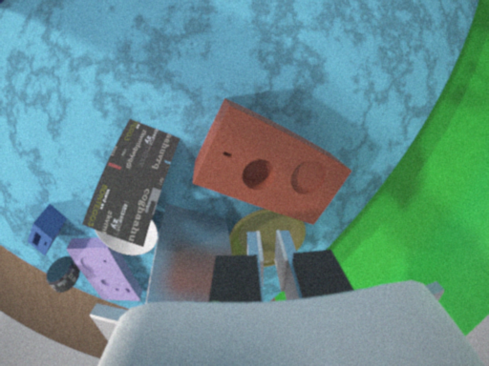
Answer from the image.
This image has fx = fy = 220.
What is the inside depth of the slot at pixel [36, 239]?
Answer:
About 1.9cm
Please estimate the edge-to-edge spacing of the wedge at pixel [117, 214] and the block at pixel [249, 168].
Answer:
About 3.3cm
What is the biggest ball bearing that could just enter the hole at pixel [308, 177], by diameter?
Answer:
About 5.1cm
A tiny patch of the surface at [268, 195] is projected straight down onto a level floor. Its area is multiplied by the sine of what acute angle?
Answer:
About 90°
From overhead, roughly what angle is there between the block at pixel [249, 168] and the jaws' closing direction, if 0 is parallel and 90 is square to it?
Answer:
About 29°
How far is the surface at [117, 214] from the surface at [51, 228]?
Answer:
About 20.6cm
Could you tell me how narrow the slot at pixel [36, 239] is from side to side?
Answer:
About 1.4cm
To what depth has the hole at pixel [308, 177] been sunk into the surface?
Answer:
About 0.7cm
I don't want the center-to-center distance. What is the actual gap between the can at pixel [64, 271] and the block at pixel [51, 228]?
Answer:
About 5.7cm
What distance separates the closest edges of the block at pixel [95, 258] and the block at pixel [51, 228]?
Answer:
About 3.0cm
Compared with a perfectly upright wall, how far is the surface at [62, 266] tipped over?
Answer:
About 0°
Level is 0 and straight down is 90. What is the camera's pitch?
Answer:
About 60°
